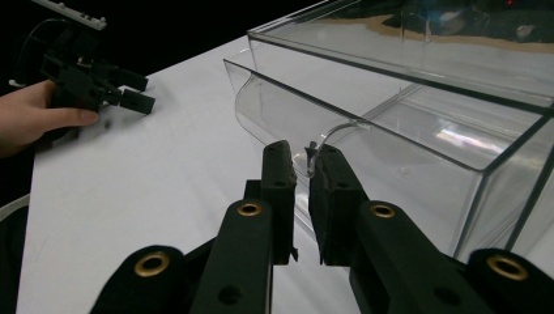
- Estimate how far from the lens the spot at pixel (179, 209) is. A rough figure will do. Don't use digits.
- twenty-three centimetres
- Need the farther of the spot at pixel (535, 297) and the spot at pixel (29, 104) from the camera.
- the spot at pixel (29, 104)
- What's the additional depth of the spot at pixel (113, 73) compared with the spot at pixel (179, 181)? A rough figure will do. Don't use digits.
- sixteen centimetres
- What's the depth of the spot at pixel (65, 100) in this frame? A rough figure will do. Don't use digits.
- thirty-six centimetres
- Depth to the spot at pixel (358, 251), please. A rough figure will do. Don't use digits.
- seven centimetres
- Work out how far the spot at pixel (113, 73) is from the spot at pixel (29, 104). A rough figure will do. Don't use digits.
- eleven centimetres
